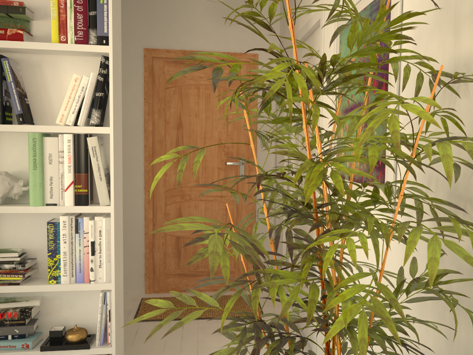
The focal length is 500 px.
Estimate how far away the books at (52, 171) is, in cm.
231.0
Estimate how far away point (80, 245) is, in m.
2.32
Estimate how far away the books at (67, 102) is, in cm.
227.2
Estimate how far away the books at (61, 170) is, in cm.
233.5
